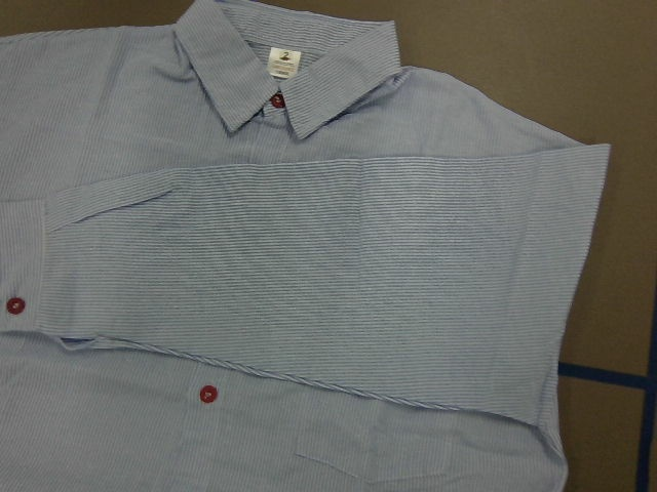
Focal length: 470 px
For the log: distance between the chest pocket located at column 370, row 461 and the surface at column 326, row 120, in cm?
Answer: About 26.4 centimeters.
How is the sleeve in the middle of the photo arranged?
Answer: Folded across the shirt's front
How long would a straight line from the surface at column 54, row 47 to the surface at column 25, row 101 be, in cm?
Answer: About 5.3 centimeters.
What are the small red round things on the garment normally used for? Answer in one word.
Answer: Fastening
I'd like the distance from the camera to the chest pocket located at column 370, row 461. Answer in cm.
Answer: About 34.6 centimeters.
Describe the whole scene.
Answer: A light blue, finely striped shirt with a collar and red buttons lies on a brown surface. One sleeve is laid across the front of the shirt. Dark blue lines are visible on the surface at the right.
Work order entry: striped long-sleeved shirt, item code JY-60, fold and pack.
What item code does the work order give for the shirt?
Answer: The item code for the shirt is JY-60.
